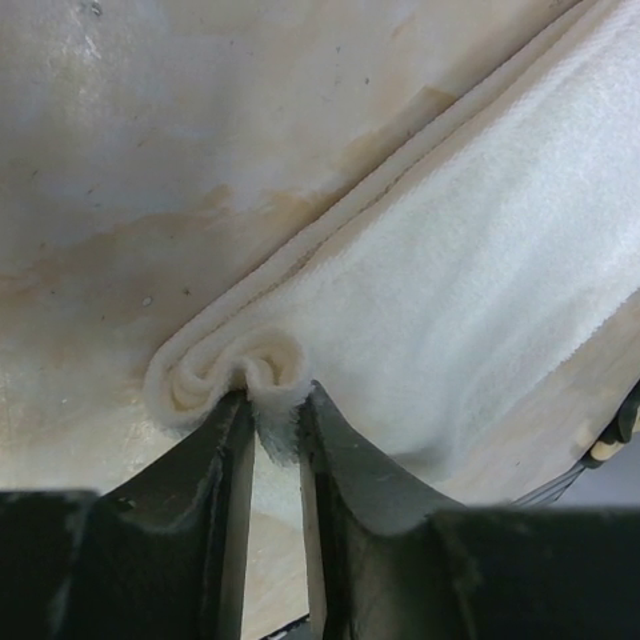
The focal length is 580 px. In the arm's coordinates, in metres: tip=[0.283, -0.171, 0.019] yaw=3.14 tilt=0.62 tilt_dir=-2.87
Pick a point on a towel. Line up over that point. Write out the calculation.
Towel: pixel (435, 294)
Where the gripper would land: (244, 362)
Gap right in the picture: about 0.059 m
Gap up in the picture: about 0.006 m
Picture right, in the arm's axes = (cos(yaw), sin(yaw)) = (cos(3.14), sin(3.14)) = (-1.000, 0.002)
Picture up, in the arm's axes = (-sin(yaw), cos(yaw)) = (-0.002, -1.000)
Move = gap right * picture right + gap up * picture up = 0.059 * (-1.000, 0.002) + 0.006 * (-0.002, -1.000) = (-0.059, -0.006) m
New position = tip + move = (0.283, -0.171) + (-0.059, -0.006) = (0.224, -0.177) m
Length of the move = sqrt((-0.059)^2 + (-0.006)^2) = 0.059 m
Lined up already (within 0.02 m)? 0.059 >= 0.02, so no
